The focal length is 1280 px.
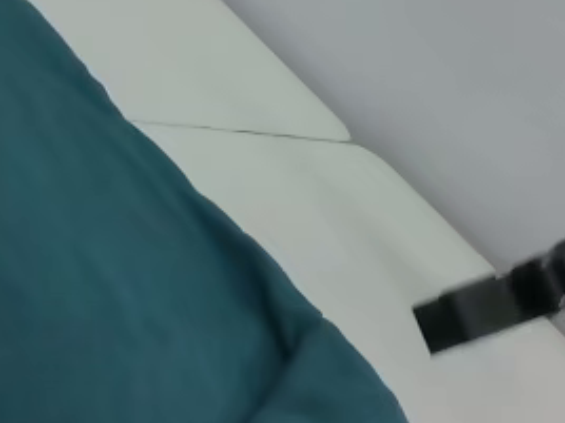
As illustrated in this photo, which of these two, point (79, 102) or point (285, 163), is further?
point (285, 163)

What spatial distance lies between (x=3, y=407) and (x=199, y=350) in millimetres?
129

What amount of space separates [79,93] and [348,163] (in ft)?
0.913

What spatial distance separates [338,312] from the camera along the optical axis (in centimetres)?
67.2

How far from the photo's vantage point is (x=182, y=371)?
511 mm

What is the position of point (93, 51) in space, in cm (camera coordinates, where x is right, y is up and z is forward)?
(-10.9, 9.3, 73.3)

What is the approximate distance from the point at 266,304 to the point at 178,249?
4.9cm

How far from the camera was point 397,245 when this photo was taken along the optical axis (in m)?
0.818

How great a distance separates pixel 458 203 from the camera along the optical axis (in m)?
0.937

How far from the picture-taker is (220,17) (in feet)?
3.171

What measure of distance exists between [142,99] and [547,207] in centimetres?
32.3

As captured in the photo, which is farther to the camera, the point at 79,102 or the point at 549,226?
the point at 549,226

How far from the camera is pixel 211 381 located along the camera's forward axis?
521 millimetres

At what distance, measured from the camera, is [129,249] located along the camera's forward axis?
1.843 ft

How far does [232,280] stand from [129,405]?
144mm

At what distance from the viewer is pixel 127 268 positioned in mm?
546

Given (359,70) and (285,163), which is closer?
(285,163)

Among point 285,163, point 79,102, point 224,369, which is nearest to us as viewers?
point 224,369

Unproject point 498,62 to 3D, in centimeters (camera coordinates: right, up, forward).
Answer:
(15.1, 10.6, 91.7)

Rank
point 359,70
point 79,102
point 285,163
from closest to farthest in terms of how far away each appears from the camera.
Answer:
1. point 79,102
2. point 285,163
3. point 359,70

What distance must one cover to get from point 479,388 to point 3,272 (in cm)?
32.6

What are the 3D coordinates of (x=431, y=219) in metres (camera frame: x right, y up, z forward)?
(0.103, -0.005, 0.913)

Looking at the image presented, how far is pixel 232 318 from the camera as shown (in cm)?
57.5
